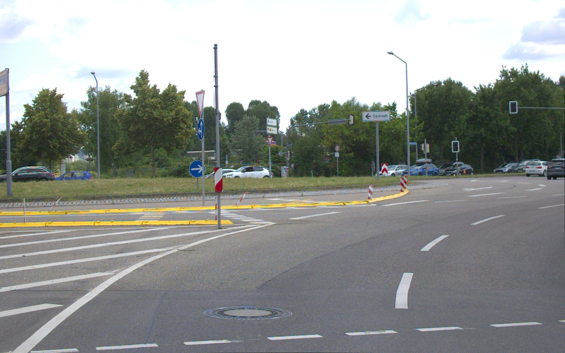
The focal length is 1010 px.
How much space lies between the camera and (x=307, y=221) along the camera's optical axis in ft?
73.2

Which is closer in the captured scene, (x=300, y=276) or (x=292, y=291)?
(x=292, y=291)

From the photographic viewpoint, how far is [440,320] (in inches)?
376

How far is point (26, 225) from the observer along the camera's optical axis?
2097cm

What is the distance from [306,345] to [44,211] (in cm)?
1844

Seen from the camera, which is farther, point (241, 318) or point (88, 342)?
point (241, 318)

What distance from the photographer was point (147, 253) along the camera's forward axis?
50.7 ft

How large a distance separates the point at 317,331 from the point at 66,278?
4.63 meters

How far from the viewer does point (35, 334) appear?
8453 mm

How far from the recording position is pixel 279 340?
27.5 ft

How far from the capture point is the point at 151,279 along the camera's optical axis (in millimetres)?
12347

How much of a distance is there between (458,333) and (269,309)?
80.5 inches

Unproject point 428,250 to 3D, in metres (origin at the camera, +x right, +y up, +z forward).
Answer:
(2.37, -1.23, 16.14)

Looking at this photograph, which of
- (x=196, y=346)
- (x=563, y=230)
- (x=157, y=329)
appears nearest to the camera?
(x=196, y=346)

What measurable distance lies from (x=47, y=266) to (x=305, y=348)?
6.58 metres

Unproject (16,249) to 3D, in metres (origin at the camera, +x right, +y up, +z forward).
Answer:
(-4.19, -1.21, 16.01)

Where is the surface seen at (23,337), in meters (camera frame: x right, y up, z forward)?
(-2.13, -1.36, 8.35)

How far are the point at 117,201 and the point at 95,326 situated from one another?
70.4 feet

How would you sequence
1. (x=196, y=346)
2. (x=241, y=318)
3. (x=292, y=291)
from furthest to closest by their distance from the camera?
(x=292, y=291) → (x=241, y=318) → (x=196, y=346)

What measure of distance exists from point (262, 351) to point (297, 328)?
1.05m

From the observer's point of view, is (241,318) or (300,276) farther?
(300,276)

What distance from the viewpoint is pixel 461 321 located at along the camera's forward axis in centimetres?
940

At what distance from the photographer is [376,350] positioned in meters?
7.98
